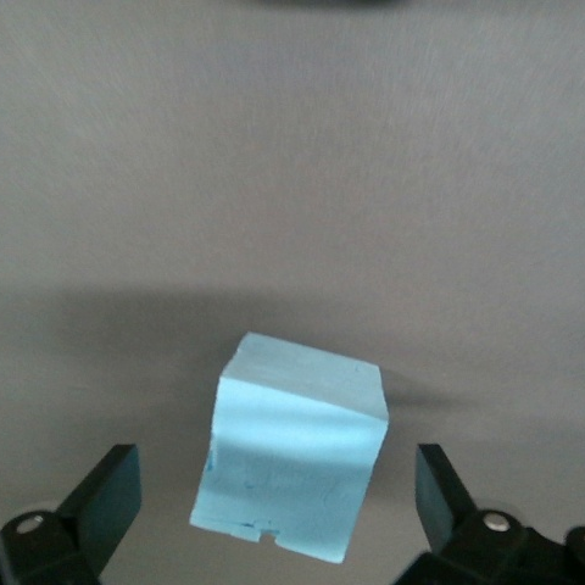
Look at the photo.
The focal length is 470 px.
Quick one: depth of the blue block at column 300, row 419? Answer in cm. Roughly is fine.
16
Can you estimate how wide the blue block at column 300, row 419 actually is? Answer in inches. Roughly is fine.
2
